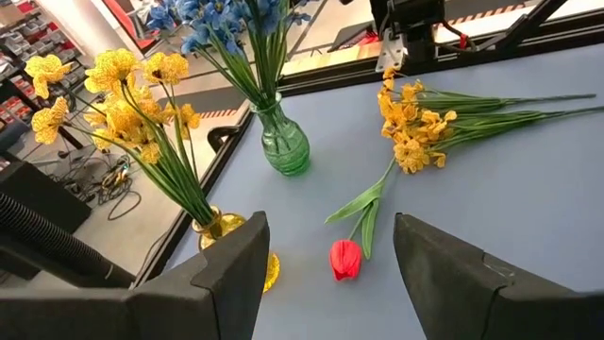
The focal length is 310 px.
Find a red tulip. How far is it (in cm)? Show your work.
Location: (344, 253)
Opposite edges: (345, 240), (345, 278)
Size in the image = 278 − 240 = 38 px
Actual size ≈ 4.1 cm
Distance = focal length × actual size ÷ size in the image = 310 × 4.1 ÷ 38 = 33.4 cm
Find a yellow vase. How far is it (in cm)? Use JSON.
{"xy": [225, 222], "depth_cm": 33.1}
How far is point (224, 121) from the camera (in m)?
2.621
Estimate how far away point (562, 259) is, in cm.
28.6
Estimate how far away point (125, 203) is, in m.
2.288
